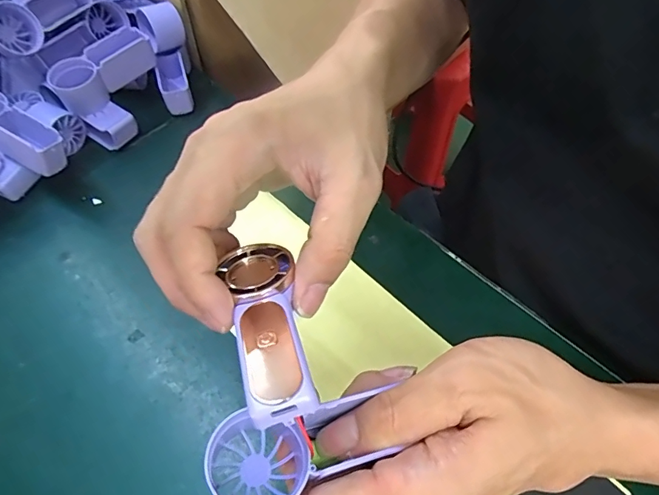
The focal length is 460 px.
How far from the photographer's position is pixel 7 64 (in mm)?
427

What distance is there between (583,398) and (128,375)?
28.5 centimetres

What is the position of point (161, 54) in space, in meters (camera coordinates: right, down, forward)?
(-0.164, -0.187, 0.464)

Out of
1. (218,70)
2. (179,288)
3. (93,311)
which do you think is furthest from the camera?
(218,70)

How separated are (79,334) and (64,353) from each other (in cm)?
1.6

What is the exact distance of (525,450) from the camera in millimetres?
167

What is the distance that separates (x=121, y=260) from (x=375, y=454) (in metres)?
0.28

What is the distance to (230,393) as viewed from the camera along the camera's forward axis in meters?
0.32

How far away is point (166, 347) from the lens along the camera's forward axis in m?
0.34

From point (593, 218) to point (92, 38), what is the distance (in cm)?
46.2

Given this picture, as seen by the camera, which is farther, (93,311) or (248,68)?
(248,68)

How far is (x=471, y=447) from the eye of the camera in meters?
0.16

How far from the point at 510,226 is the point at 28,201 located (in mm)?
406

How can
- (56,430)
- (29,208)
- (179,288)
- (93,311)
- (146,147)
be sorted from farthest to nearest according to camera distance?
(146,147) → (29,208) → (93,311) → (56,430) → (179,288)

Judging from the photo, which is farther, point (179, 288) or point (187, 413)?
point (187, 413)

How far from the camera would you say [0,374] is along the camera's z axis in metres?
0.33

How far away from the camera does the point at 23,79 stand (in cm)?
44.6

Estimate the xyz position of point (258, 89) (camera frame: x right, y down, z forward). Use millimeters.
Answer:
(-82, -181, 543)

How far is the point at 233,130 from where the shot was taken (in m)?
0.18

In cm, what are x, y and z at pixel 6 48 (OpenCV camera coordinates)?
(-27.8, -17.1, 41.3)

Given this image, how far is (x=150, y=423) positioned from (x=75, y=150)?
273 millimetres

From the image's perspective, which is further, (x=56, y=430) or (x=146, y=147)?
(x=146, y=147)

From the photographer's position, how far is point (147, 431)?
30.5cm
